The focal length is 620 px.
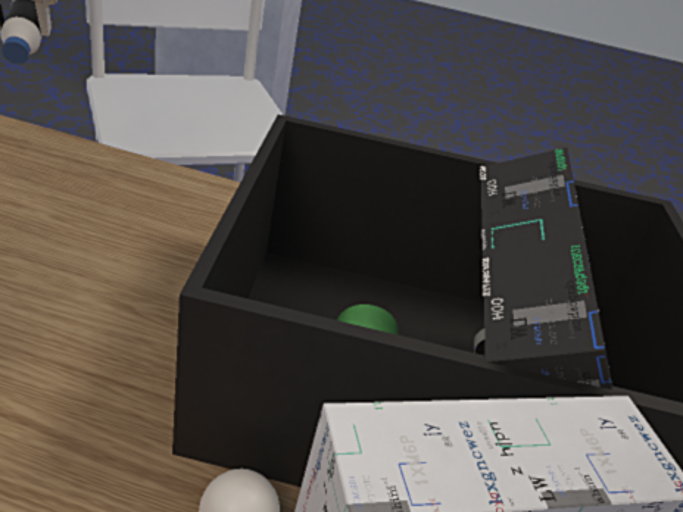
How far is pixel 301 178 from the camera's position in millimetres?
660

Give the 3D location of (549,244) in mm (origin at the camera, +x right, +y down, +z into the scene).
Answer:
(144, -8, 442)

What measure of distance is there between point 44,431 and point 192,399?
13.7 cm

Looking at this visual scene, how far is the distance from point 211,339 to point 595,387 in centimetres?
24.6

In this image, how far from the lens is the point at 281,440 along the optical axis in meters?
0.458

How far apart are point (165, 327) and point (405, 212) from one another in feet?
0.905

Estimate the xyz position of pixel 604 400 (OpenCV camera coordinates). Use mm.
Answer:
(138, 77, 336)

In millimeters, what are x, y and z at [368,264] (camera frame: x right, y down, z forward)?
(30, 9, 712)

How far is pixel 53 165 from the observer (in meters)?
0.788

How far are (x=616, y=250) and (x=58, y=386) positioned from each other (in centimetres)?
55.9

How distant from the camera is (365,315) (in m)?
0.554

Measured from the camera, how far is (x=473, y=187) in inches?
25.25

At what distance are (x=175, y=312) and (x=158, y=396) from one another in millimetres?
109

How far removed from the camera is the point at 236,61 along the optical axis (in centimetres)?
206.9

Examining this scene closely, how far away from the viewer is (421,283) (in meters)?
0.718

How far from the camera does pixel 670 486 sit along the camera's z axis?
0.299m

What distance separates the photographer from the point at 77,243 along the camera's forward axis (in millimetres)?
672
